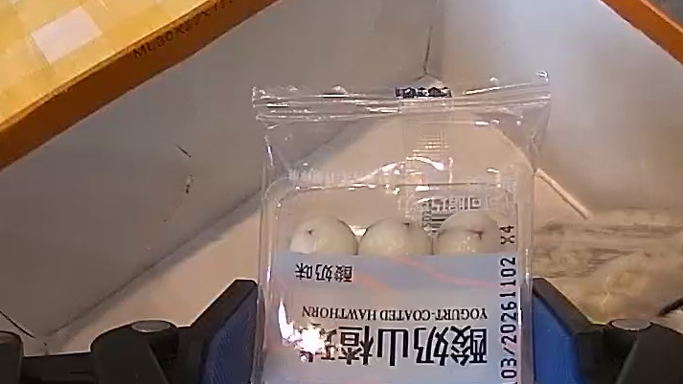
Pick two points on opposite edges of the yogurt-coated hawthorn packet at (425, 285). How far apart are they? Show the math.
Actual span ≈ 5.3 cm
Edges: (258, 284), (530, 287)
Apparent span = √((530 − 258)² + (287 − 284)²) = 272 px
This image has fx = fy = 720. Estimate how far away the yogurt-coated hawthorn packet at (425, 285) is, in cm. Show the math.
Depth = focal length × actual span ÷ apparent span = 720 × 5.3 ÷ 272 = 14.0 cm
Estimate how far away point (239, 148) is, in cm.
25.2
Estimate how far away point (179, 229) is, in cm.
25.5
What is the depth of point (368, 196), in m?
0.149
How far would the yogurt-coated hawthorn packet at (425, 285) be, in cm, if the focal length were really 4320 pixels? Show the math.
Depth = focal length × actual span ÷ apparent span = 4320 × 5.3 ÷ 272 = 84.2 cm
